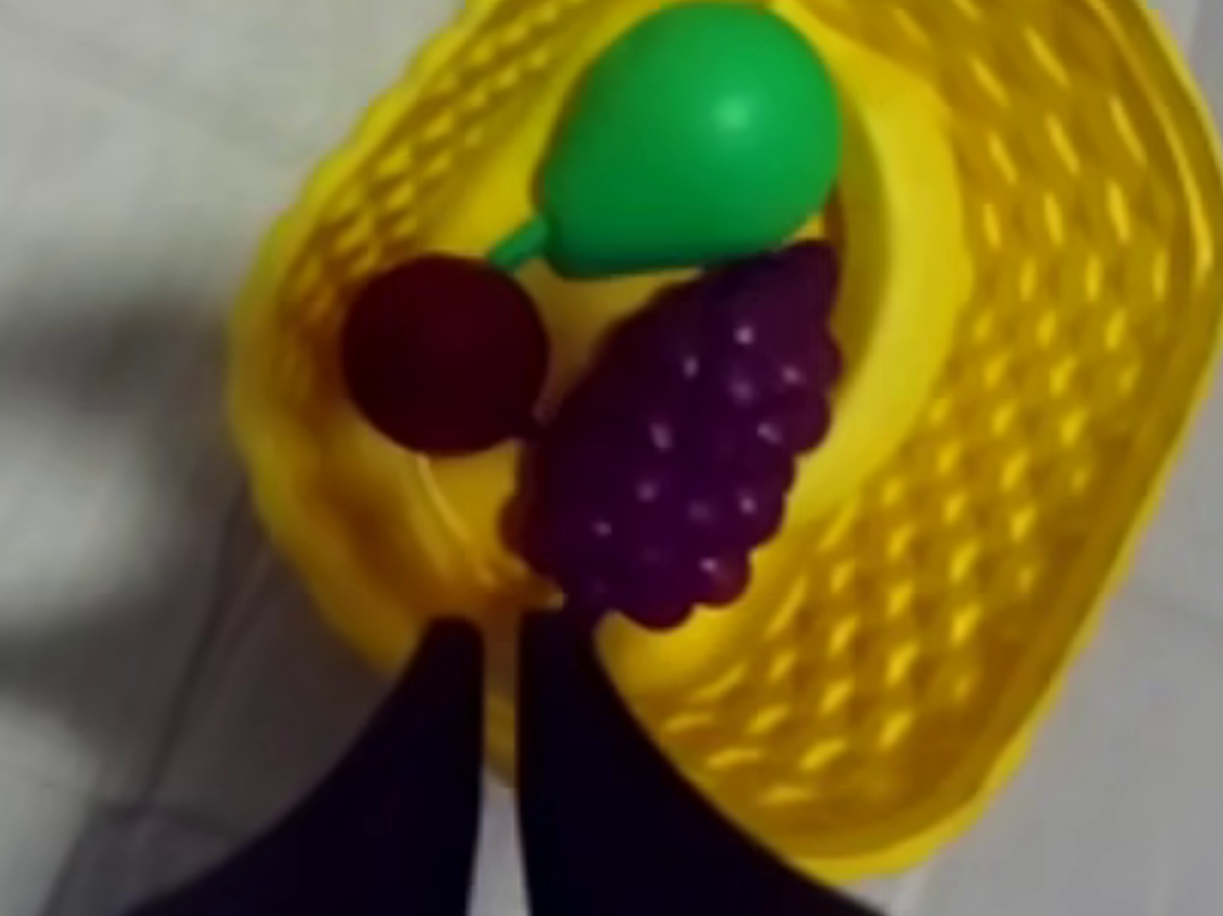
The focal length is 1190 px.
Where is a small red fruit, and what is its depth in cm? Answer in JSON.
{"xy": [445, 354], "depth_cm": 25.5}
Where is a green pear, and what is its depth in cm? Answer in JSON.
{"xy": [689, 138], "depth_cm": 25.6}
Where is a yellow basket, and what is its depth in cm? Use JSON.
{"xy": [1072, 424], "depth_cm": 27.0}
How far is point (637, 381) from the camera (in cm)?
25.8
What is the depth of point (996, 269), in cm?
31.6
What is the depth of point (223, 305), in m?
0.28
